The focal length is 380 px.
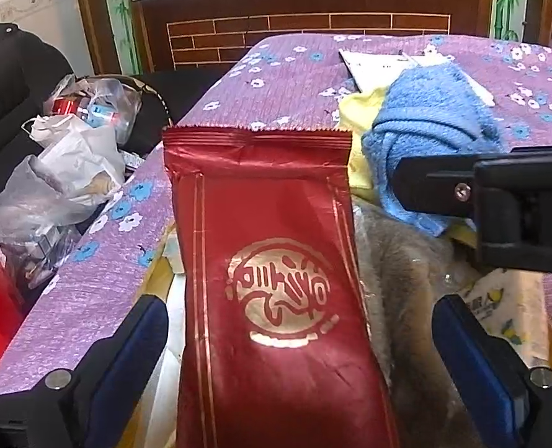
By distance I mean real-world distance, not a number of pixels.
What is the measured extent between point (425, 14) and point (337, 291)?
1219 millimetres

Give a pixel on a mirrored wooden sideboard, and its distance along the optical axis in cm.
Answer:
(303, 17), 109.1 cm

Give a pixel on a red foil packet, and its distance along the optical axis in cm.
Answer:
(284, 335), 11.7 cm

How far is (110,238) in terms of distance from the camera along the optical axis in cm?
27.5

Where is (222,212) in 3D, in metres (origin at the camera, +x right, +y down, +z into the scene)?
(-0.020, -0.004, 0.142)

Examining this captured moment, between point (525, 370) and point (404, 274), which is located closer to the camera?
point (525, 370)

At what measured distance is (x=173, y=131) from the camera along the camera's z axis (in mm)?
165

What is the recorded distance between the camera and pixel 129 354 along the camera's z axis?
0.089m

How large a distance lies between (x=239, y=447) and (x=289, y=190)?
0.324 feet

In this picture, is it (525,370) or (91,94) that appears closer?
(525,370)

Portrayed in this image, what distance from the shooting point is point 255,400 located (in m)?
0.105

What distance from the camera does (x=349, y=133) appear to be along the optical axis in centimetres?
17.0

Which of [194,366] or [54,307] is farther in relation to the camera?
[54,307]

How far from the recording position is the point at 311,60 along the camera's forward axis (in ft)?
1.784

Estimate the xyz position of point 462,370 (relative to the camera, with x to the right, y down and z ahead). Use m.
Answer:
(0.047, 0.039, 0.085)

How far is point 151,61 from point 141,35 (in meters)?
0.115

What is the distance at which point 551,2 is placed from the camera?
35.12 inches

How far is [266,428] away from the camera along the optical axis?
3.97 inches

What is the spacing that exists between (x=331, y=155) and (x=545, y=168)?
0.121 meters
